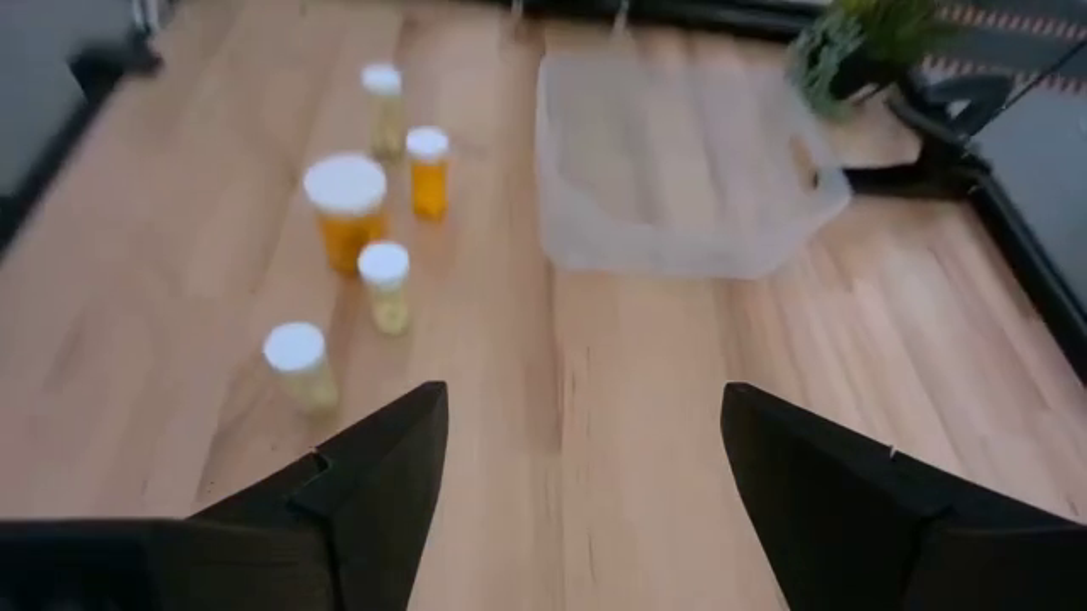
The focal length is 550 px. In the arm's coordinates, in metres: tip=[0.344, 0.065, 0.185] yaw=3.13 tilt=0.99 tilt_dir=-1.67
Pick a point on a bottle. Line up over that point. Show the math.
Bottle: at (382, 262)
Spot straight below the gripper: (509, 580)
Gap right in the picture ≈ -0.079 m
Gap up in the picture ≈ 0.139 m
Picture right, in the arm's axes = (cos(yaw), sin(yaw)) = (cos(3.13), sin(3.13)) = (-1.000, 0.012)
Picture up, in the arm's axes = (-sin(yaw), cos(yaw)) = (-0.012, -1.000)
Move = gap right × picture right + gap up × picture up = -0.079 × (-1.000, 0.012) + 0.139 × (-0.012, -1.000) = (0.077, -0.140) m
New position = tip + move = (0.344, 0.065) + (0.077, -0.140) = (0.421, -0.075) m
Length of the move = √(0.077² + (-0.140)²) = 0.160 m
Lined up before the move (within 0.02 m)? 0.160 ≥ 0.02, so no
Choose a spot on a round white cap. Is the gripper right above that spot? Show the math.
Round white cap: at (428, 141)
Spot straight below the gripper: (509, 580)
Gap right in the picture ≈ -0.067 m
Gap up in the picture ≈ 0.238 m
Picture right, in the arm's axes = (cos(yaw), sin(yaw)) = (cos(3.13), sin(3.13)) = (-1.000, 0.012)
Picture up, in the arm's axes = (-sin(yaw), cos(yaw)) = (-0.012, -1.000)
Move = gap right × picture right + gap up × picture up = -0.067 × (-1.000, 0.012) + 0.238 × (-0.012, -1.000) = (0.064, -0.239) m
New position = tip + move = (0.344, 0.065) + (0.064, -0.239) = (0.408, -0.174) m
Length of the move = √(0.064² + (-0.239)²) = 0.247 m
Lined up (within 0.02 m)? 0.247 ≥ 0.02, so no
